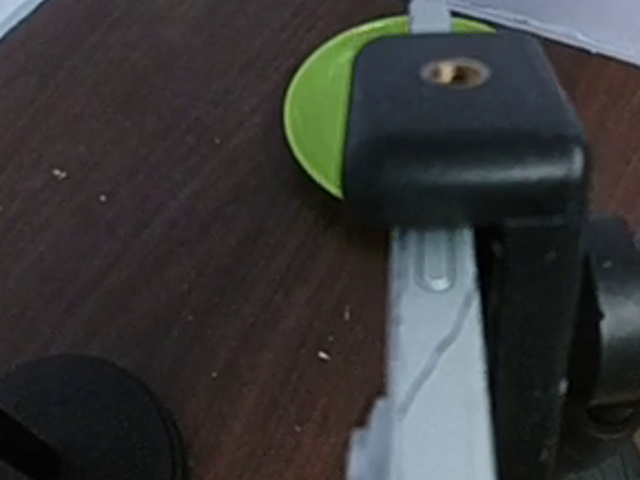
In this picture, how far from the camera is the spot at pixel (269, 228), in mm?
About 373 mm.
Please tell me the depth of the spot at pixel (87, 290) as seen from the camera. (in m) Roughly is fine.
About 0.36 m.
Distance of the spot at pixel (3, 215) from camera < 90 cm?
Yes.
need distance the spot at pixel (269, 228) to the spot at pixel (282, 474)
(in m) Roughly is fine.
About 0.13 m.
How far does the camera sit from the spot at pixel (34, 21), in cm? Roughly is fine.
About 49 cm.
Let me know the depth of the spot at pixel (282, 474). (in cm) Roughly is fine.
About 30 cm.
